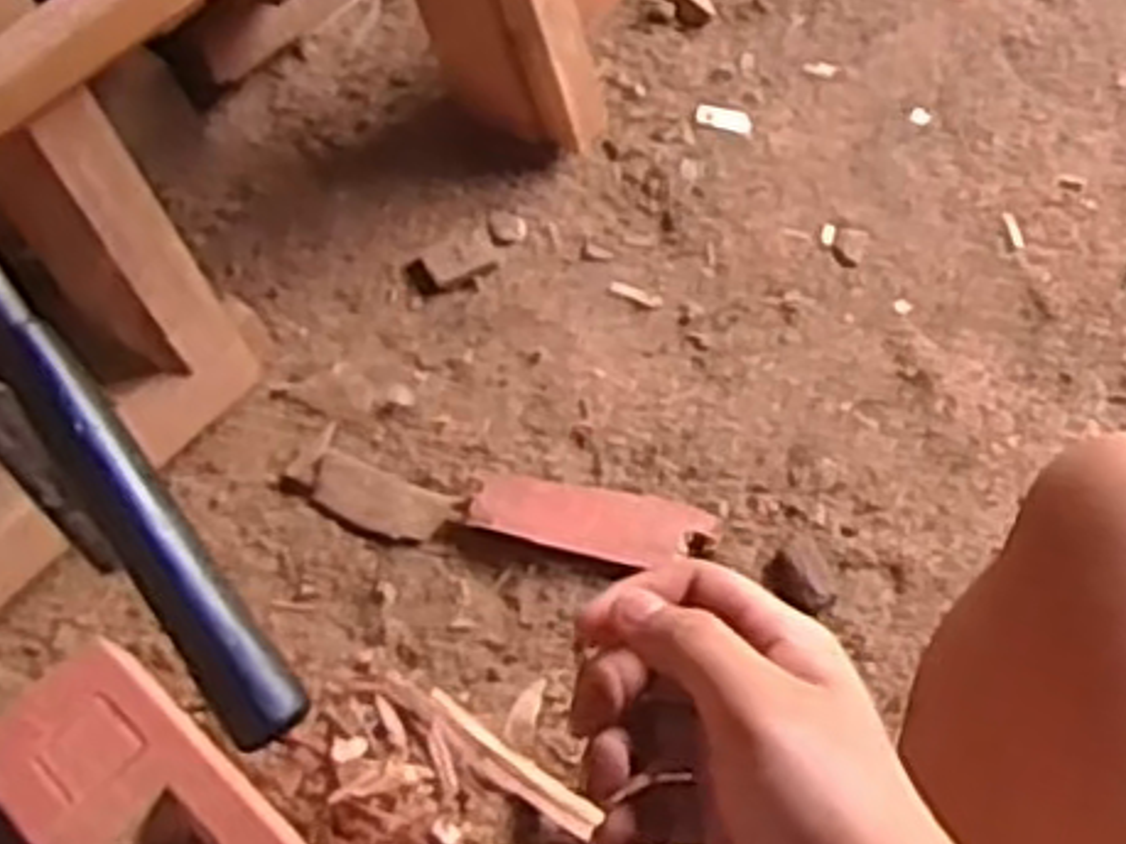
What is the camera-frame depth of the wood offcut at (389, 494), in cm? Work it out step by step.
Edges: (308, 474), (443, 531)
True size across the view ≈ 9.7 cm
Size in the image = √((443 - 308)² + (531 - 474)²) = 147 px
Focal length ≈ 1460 px
Distance = focal length × true size / size in the image = 1460 × 9.7 / 147 = 96.3 cm
